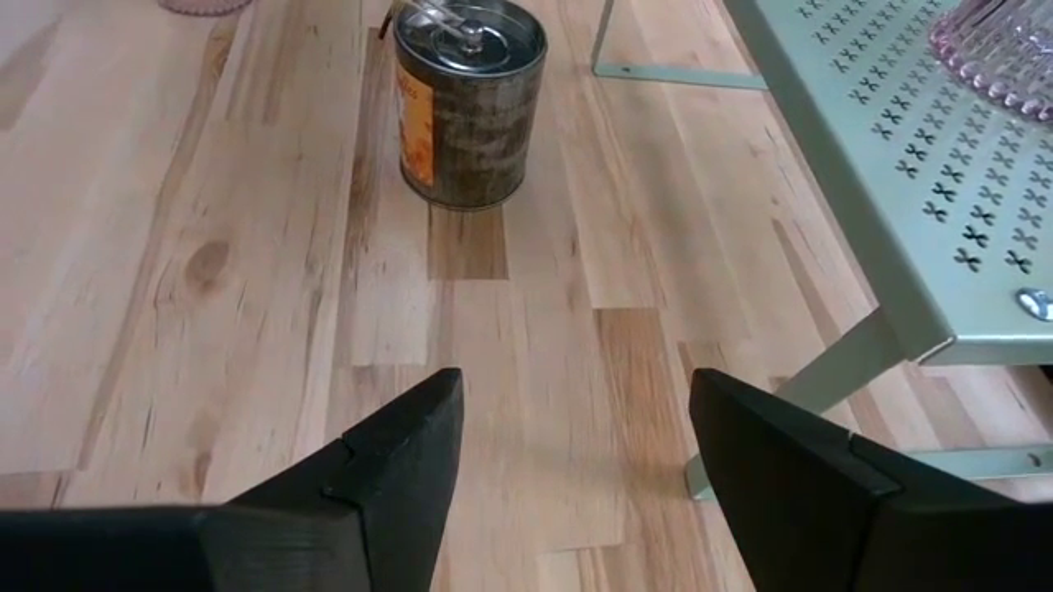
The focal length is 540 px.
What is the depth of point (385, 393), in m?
0.24
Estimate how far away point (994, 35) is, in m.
0.18
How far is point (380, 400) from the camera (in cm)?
24.3
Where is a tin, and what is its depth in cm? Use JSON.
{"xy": [469, 41], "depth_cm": 25.8}
